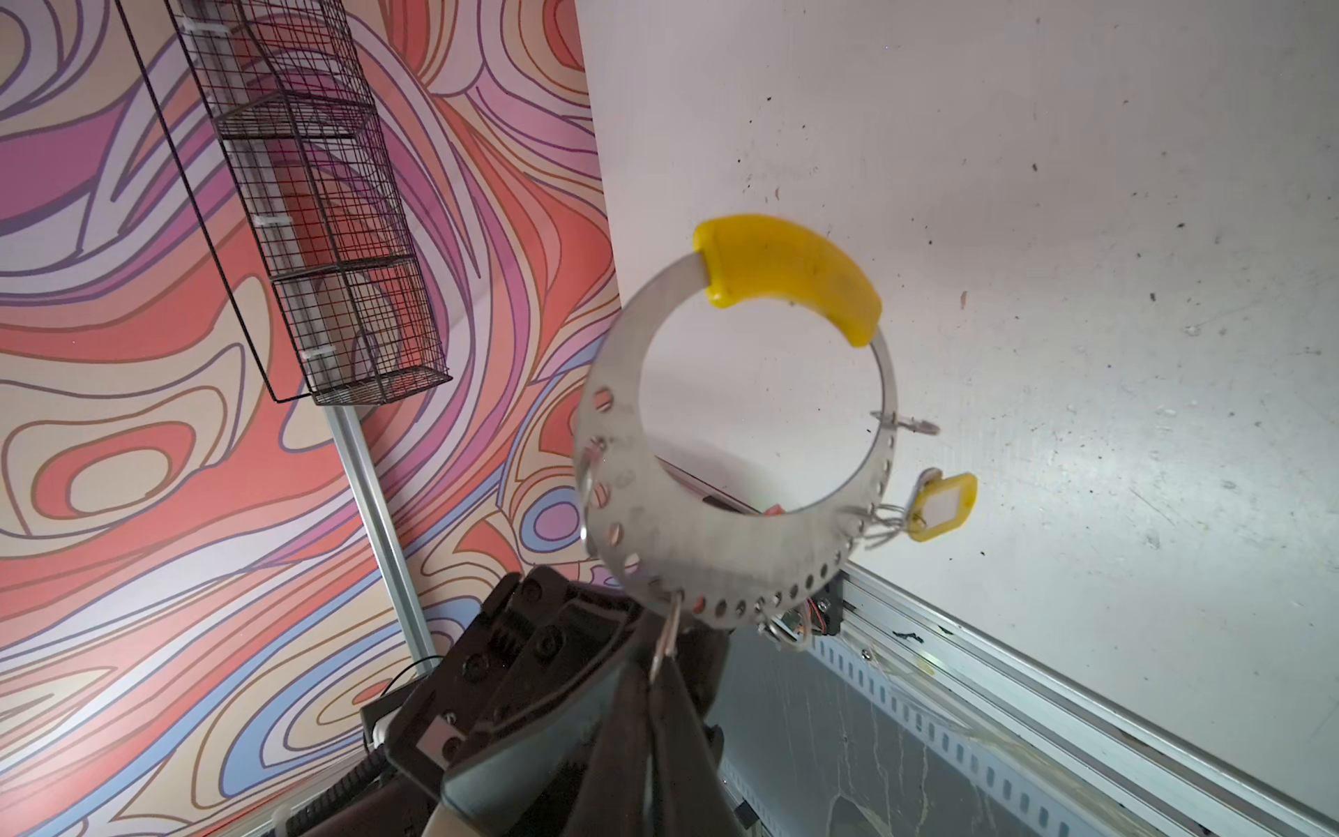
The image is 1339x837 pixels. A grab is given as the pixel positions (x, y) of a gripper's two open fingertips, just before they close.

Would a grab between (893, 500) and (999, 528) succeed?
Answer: Yes

